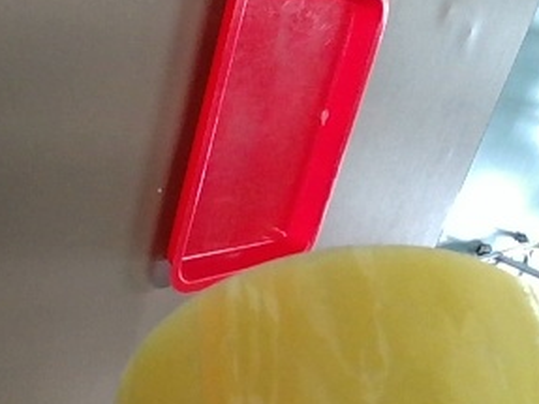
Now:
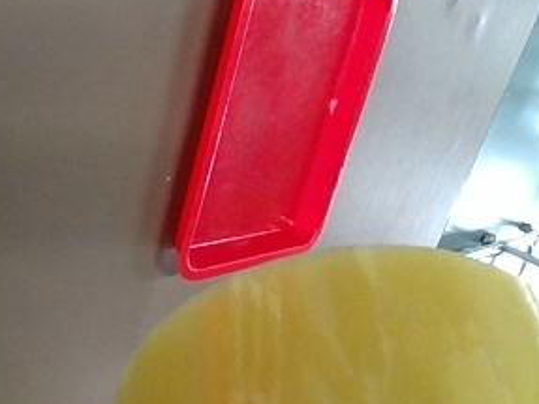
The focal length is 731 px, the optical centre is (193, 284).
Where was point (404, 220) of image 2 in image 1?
[398, 231]
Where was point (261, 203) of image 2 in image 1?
[254, 214]
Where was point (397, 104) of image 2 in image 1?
[389, 114]
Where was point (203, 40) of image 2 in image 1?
[193, 51]
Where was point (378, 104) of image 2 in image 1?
[370, 114]
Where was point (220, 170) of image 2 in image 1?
[212, 181]
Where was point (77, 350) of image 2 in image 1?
[69, 363]
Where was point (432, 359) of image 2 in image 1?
moved
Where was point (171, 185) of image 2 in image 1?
[163, 196]
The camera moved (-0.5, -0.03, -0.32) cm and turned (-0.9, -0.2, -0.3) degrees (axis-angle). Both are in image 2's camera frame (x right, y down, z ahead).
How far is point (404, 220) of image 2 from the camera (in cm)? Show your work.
Match in image 1: (398, 231)
Lens distortion: small
Corrected for the turn = (398, 231) rotated by (0.9, 0.2, 0.3) degrees = (401, 220)
Parallax in x = 401 - 404 = -3 px, too small to triangulate
Depth by eye: about 120.4 cm
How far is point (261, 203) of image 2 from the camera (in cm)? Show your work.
Match in image 1: (254, 214)
Lens distortion: small
Corrected for the turn = (254, 214) rotated by (0.9, 0.2, 0.3) degrees = (257, 203)
Parallax in x = 257 - 261 = -4 px, too small to triangulate
Depth by eye: about 83.5 cm
